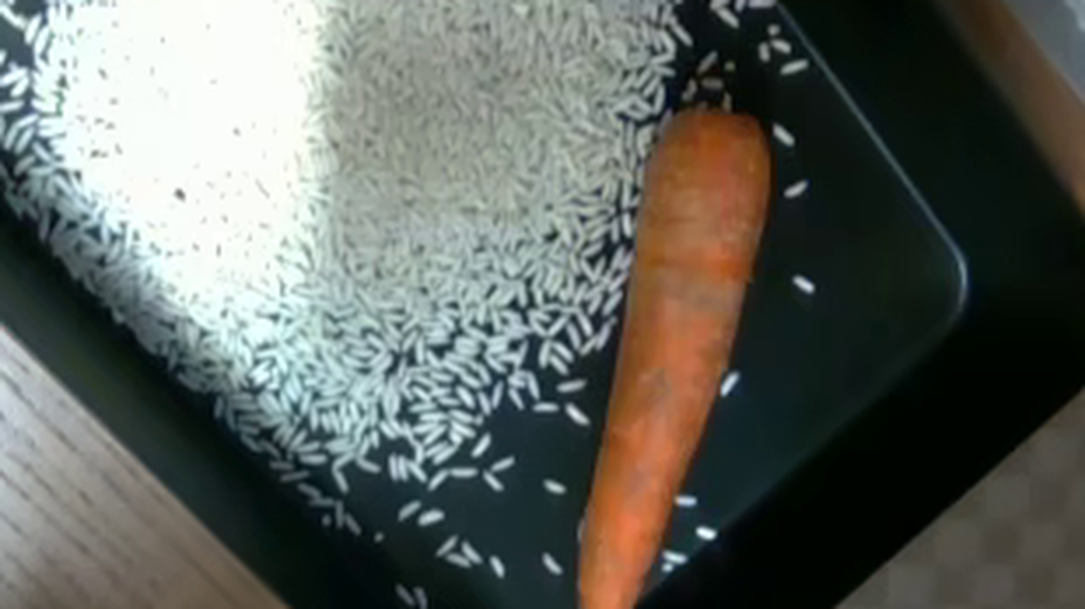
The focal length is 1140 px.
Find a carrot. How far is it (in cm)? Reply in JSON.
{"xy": [666, 372], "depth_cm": 26.1}
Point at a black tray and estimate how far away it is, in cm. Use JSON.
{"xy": [1034, 302], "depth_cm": 27.3}
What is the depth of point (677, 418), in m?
0.264
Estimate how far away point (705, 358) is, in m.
0.259
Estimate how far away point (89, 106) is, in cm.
25.3
